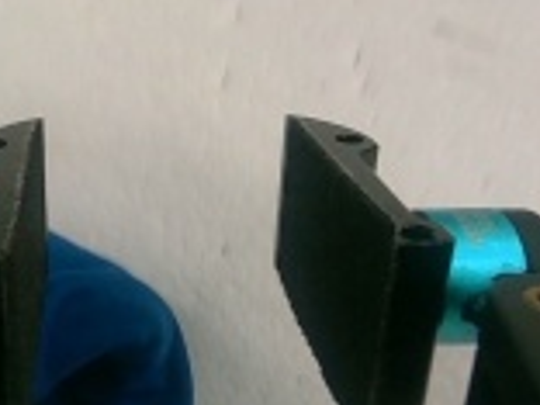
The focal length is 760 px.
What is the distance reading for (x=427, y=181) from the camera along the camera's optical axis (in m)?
0.157

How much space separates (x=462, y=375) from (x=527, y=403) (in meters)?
0.055

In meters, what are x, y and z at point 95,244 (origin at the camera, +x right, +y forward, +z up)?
(-0.034, 0.144, -0.008)

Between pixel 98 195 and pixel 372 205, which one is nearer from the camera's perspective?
pixel 372 205

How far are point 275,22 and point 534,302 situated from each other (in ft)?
0.360

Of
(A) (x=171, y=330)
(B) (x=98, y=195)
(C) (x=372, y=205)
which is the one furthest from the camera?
(B) (x=98, y=195)

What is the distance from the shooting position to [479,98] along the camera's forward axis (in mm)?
167

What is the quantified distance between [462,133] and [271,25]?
0.152ft

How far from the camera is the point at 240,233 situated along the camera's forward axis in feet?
0.486

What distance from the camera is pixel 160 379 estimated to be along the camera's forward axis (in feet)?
0.384

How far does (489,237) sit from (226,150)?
0.249 ft

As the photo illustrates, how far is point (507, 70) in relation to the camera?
0.171 meters

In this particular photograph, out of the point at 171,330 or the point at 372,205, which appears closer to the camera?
the point at 372,205

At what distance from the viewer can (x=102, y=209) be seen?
148 mm

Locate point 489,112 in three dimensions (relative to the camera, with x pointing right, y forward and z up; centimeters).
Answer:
(4.2, 16.5, 1.8)

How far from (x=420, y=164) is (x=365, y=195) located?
7.1 cm

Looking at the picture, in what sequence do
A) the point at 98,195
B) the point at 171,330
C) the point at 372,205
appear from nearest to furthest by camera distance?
the point at 372,205
the point at 171,330
the point at 98,195

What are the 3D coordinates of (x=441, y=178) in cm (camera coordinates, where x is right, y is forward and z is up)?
(3.2, 15.7, 0.5)

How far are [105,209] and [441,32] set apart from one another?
0.272 ft

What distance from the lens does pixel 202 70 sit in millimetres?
166

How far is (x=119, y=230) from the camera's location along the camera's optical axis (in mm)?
146

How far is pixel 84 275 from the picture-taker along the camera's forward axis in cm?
12.4
